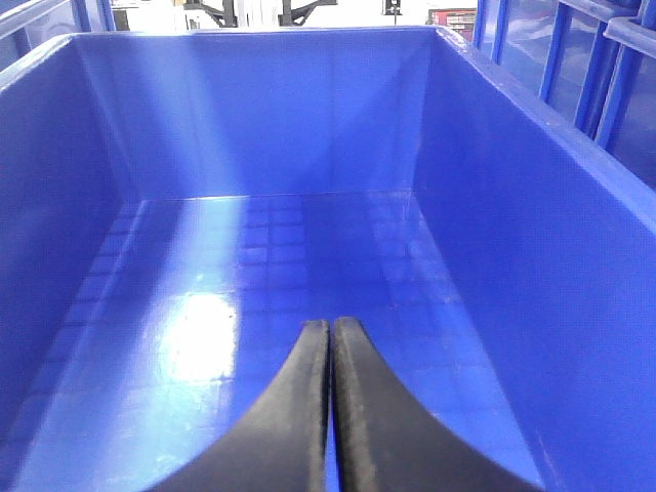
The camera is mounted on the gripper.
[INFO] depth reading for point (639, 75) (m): 0.475
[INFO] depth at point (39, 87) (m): 0.376
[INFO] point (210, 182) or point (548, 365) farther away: point (210, 182)
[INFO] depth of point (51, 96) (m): 0.394
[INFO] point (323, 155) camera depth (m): 0.520
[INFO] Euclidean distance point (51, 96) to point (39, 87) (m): 0.018
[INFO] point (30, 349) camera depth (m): 0.338
